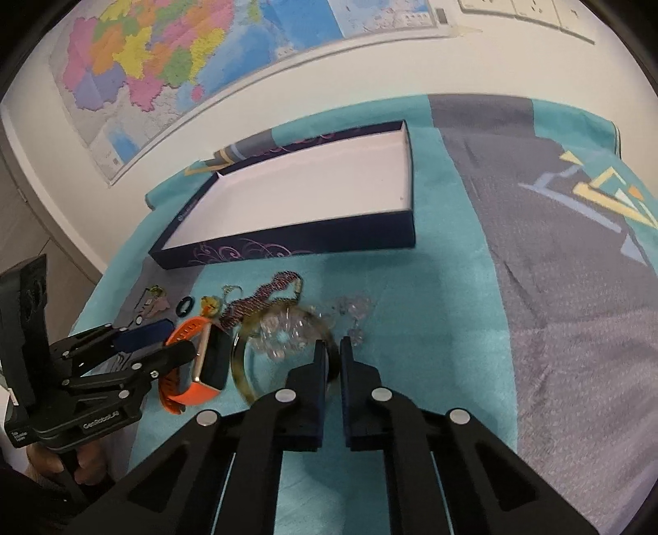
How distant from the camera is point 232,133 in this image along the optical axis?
1.263ft

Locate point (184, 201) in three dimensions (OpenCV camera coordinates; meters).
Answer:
(-0.297, -0.168, 0.430)

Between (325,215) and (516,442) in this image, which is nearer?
(516,442)

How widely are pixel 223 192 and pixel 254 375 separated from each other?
1.039 feet

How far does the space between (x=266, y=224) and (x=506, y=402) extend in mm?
240

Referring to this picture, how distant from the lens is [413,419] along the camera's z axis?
6.4cm

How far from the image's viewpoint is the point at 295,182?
10.88 inches

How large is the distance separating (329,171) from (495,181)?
0.178m

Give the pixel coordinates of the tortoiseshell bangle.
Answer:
(239, 371)

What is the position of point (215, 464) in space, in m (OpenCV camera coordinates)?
(-0.033, 0.051, 0.053)

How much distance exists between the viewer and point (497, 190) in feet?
0.548

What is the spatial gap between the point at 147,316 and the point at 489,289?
31.3 cm

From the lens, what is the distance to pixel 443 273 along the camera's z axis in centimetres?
14.2

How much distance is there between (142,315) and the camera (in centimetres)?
23.1

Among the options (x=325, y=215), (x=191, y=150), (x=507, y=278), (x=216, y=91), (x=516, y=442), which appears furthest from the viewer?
(x=191, y=150)

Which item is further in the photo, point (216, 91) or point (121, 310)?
point (216, 91)

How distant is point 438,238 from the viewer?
0.524 feet

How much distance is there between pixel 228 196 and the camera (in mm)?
330
